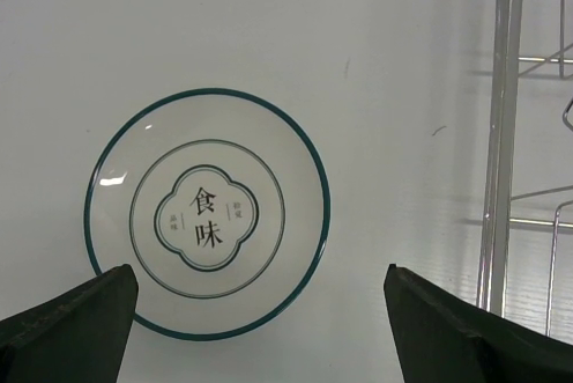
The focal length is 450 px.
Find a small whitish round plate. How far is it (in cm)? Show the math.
Location: (208, 196)
Opposite edges: (130, 120), (288, 304)
Size in the image = sqrt((288 - 130)^2 + (304 - 120)^2) = 243 px
Physical size ≈ 19.1 cm
Distance = focal length * physical size / size in the image = 450 * 19.1 / 243 = 35.4 cm
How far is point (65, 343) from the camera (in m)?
0.099
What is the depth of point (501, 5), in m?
0.330
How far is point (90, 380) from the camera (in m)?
0.112
